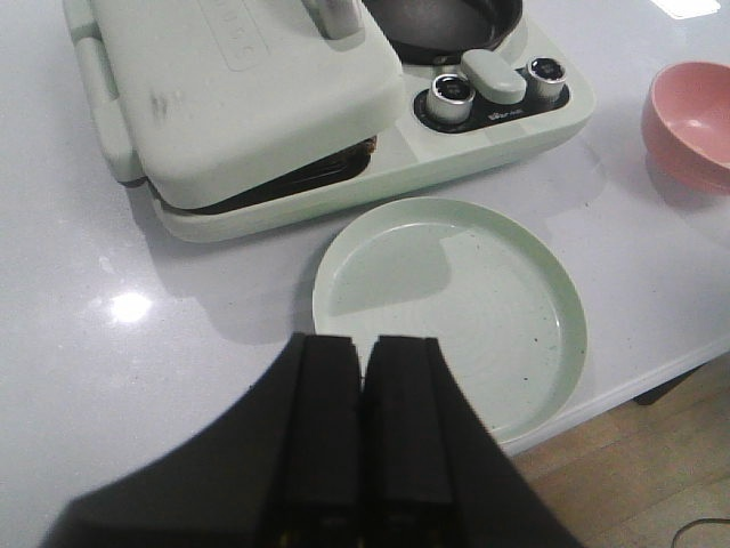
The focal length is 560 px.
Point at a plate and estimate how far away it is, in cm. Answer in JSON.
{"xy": [449, 271], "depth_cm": 41.0}
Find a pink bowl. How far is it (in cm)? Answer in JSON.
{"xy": [686, 119], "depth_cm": 51.2}
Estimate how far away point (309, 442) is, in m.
0.082
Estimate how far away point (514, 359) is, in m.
0.376
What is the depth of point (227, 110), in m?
0.327
